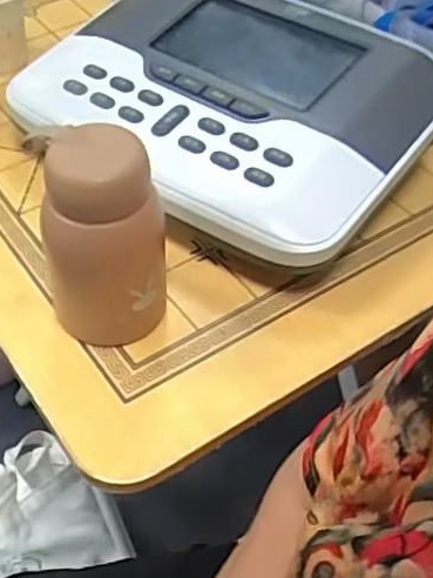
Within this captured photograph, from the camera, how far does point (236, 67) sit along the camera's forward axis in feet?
1.801

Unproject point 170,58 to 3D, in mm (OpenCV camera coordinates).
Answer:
(-37, -182, 558)

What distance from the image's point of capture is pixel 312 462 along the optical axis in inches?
15.24

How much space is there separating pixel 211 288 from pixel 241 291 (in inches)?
0.82

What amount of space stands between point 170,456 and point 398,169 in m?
0.252

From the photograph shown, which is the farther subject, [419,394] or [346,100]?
[346,100]

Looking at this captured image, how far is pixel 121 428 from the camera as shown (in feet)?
1.384

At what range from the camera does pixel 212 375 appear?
452 millimetres

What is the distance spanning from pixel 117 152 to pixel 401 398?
0.646ft

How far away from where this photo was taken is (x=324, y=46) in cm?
55.8

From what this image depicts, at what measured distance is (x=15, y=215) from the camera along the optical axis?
21.29 inches

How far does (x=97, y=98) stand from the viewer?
53.4cm

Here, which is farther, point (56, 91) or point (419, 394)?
point (56, 91)

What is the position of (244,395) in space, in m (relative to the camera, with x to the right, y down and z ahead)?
(0.017, 0.067, 0.442)

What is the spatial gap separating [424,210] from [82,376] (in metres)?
0.292

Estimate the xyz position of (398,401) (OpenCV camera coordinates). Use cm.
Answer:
(7.4, 4.6, 29.6)

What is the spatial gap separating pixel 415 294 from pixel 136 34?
30.3 cm

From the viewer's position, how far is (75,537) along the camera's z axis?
862 millimetres

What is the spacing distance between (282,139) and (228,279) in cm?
10.4

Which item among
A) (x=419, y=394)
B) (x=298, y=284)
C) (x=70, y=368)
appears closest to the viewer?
(x=419, y=394)

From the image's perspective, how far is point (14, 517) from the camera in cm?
84.6

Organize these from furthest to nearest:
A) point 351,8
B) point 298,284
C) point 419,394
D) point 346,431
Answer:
point 351,8
point 298,284
point 346,431
point 419,394

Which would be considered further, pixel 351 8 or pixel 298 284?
pixel 351 8
